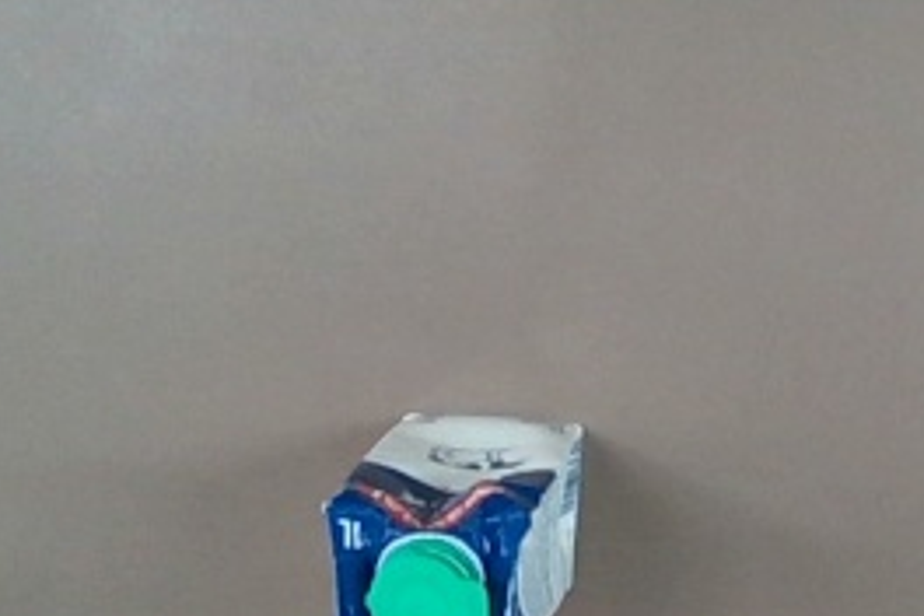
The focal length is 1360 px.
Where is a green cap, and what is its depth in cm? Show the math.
Position in the image: (425, 600)
Edge pixels: (365, 598), (488, 598)
Size in pixels = 488 - 365 = 123 px
Real size ≈ 3.8 cm
Depth = focal length · real size / size in pixels = 1360 · 3.8 / 123 = 42.0 cm
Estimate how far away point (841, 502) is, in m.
0.57
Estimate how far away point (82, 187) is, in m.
0.56
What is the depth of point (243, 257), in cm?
56.4
